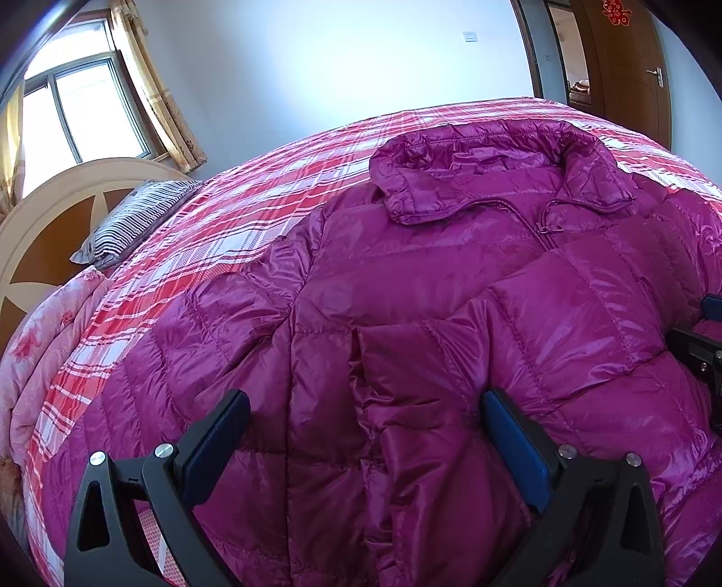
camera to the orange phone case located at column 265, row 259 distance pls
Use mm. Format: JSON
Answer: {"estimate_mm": null}
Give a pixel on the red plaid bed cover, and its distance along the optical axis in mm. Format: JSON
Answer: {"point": [271, 199], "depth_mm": 422}
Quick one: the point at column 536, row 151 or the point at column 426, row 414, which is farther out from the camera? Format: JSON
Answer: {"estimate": "point at column 536, row 151"}
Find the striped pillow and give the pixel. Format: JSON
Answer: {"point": [131, 221]}
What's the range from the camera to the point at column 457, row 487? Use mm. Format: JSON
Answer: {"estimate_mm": 74}
